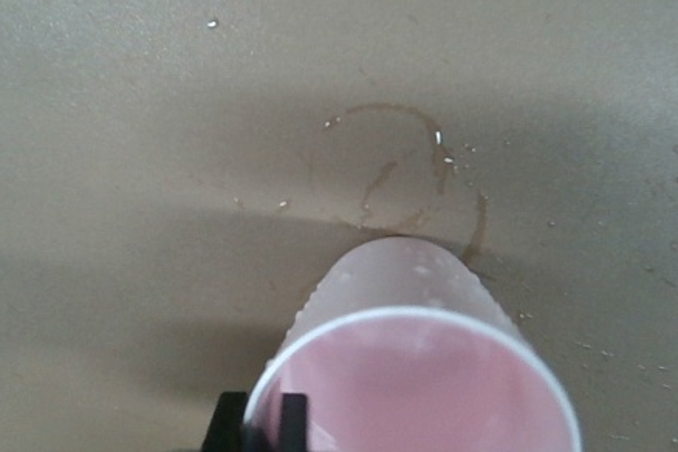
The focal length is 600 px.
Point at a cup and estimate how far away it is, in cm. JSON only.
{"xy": [415, 372], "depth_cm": 21.6}
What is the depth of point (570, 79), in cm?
19.9
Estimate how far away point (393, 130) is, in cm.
20.3
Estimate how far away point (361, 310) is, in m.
0.138
